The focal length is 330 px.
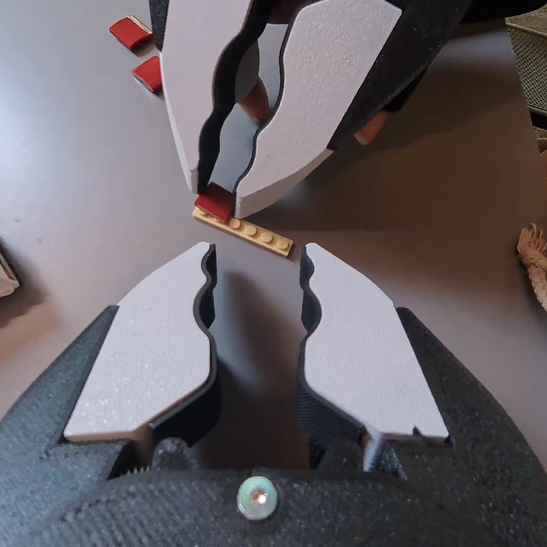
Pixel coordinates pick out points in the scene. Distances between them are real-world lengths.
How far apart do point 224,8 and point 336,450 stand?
0.403ft

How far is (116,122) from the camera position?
0.536 feet

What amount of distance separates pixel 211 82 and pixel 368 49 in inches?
2.06

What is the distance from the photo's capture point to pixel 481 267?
0.558 ft

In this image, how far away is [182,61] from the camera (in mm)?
113

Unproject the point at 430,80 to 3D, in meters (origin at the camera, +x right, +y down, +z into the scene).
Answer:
(0.090, -0.112, 0.197)

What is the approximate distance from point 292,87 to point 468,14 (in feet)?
0.580

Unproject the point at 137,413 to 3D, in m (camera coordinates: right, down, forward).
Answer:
(-0.027, 0.027, 0.064)

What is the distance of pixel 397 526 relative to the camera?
0.158 feet

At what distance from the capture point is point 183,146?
0.131 m

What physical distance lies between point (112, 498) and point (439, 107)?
0.225m

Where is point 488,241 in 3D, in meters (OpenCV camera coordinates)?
(0.108, -0.016, 0.174)

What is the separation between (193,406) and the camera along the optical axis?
0.224 ft

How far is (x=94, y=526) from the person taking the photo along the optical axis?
4.6cm

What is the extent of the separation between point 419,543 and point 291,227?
0.427 ft

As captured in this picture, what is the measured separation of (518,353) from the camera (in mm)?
161

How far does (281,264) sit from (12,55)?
176mm

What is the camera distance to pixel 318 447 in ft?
0.449
